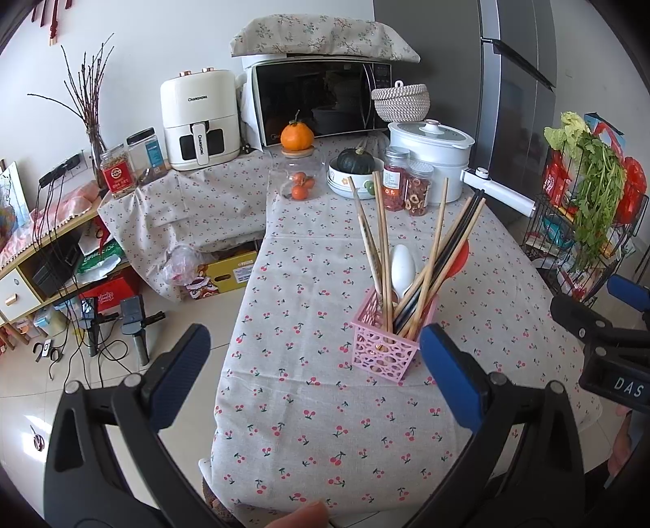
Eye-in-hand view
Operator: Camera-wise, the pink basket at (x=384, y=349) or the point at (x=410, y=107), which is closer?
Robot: pink basket at (x=384, y=349)
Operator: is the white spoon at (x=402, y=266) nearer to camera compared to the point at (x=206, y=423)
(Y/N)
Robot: Y
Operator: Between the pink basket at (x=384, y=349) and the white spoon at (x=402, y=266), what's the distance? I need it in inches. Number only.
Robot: 3.6
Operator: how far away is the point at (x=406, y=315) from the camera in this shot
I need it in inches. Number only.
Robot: 10.3
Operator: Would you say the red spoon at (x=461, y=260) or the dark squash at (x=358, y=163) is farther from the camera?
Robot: dark squash
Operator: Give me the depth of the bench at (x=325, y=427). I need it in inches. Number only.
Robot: 9.2
